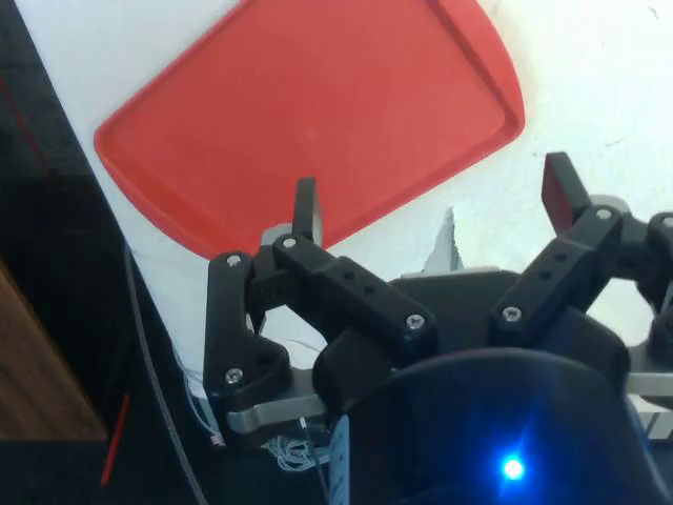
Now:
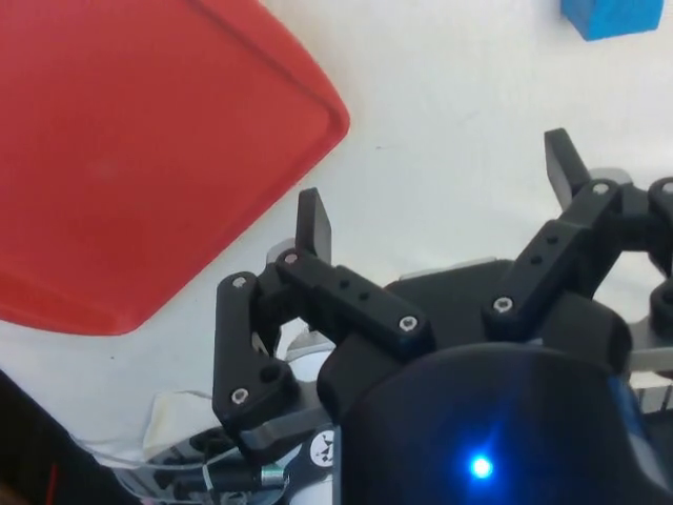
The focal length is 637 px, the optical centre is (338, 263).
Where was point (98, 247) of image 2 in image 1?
[276, 198]
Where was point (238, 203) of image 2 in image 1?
[403, 180]
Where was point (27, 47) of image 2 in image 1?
[292, 25]
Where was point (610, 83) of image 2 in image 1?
out of view
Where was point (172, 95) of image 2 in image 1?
[388, 82]
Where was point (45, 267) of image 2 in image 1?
[227, 208]
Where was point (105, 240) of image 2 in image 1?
[284, 193]
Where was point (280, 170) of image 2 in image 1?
[448, 158]
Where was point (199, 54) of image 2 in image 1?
[422, 52]
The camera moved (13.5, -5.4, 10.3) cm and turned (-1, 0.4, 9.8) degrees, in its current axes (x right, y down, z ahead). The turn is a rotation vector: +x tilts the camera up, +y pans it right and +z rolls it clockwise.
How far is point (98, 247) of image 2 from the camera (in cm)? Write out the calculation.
Match in image 1: (276, 198)
Lens distortion: small
With the camera's turn undone = (276, 198) rotated by (1, -0.4, -9.8) degrees = (260, 199)
Shift in x = 260 - 98 = 162 px
Pixels from centre = 260 - 338 = -78 px
Depth = (focal length × move right - pixels from centre × move ahead) / shift = (637 × 13.5 - (-78) × 10.3) / 162 = (8599.5 - (-803.4)) / 162 = 9402.9 / 162 = 58.0 cm
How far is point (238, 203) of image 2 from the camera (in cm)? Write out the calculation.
Match in image 1: (403, 180)
Lens distortion: small
With the camera's turn undone = (403, 180) rotated by (1, -0.4, -9.8) degrees = (383, 159)
Shift in x = 383 - 238 = 145 px
Pixels from centre = 383 - 338 = 45 px
Depth = (focal length × move right - pixels from centre × move ahead) / shift = (637 × 13.5 - 45 × 10.3) / 145 = (8599.5 - 463.5) / 145 = 8136 / 145 = 56.1 cm
